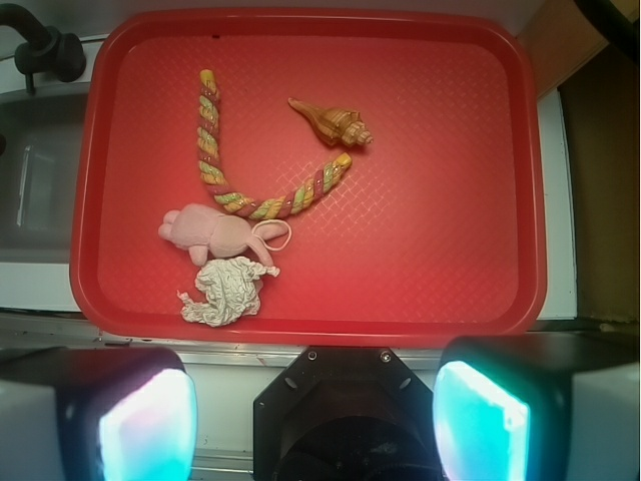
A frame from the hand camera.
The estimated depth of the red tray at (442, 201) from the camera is 0.292 metres.
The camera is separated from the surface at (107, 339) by 0.290 metres.
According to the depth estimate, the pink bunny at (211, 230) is 0.264 metres from the camera.
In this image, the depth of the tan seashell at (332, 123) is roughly 0.286 metres.
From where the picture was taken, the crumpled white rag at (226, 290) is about 0.264 metres away.
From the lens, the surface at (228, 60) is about 0.307 metres away.
